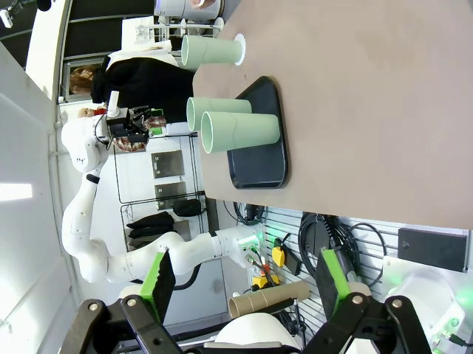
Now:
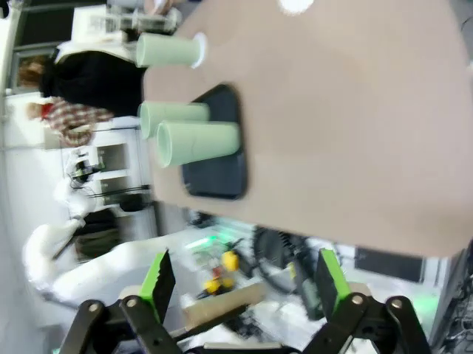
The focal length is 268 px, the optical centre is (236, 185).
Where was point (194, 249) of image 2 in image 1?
[244, 245]
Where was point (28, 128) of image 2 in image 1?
[81, 133]
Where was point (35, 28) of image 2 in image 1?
[84, 39]
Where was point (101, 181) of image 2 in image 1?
[156, 187]
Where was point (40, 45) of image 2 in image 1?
[90, 55]
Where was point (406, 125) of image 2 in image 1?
[432, 93]
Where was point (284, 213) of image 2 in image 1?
[325, 197]
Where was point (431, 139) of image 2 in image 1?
[458, 105]
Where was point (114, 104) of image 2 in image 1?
[167, 109]
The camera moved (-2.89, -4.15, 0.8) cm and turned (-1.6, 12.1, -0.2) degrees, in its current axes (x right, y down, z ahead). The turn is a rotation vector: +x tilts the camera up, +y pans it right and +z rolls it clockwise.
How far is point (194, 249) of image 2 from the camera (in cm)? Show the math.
Match in image 1: (244, 245)
Lens distortion: small
Corrected for the turn = (244, 245) rotated by (1.6, -12.1, 0.2) degrees = (187, 238)
Shift in y = 238 - 249 = -11 px
Pixels from centre = 238 - 185 = 53 px
Depth = (focal length * move down - pixels from centre * move ahead) / shift = (268 * (-4.15) - 53 * 0.8) / (-11) = (-1112.2 - 42.4) / (-11) = -1154.6 / (-11) = 105.0 cm
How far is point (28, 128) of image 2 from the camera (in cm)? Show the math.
Match in image 1: (81, 133)
Lens distortion: too large to triangulate
Depth by eye: about 319.9 cm
